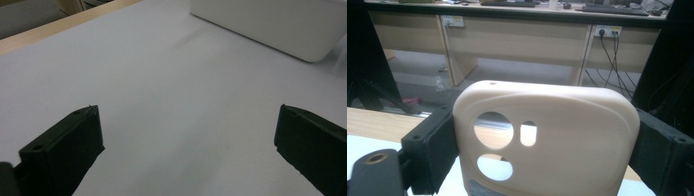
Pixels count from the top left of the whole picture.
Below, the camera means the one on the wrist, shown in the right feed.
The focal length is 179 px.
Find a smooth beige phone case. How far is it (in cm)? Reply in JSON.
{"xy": [548, 143], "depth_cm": 7.8}
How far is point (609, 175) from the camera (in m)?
0.079
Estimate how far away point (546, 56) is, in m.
1.479
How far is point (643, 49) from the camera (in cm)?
126.5
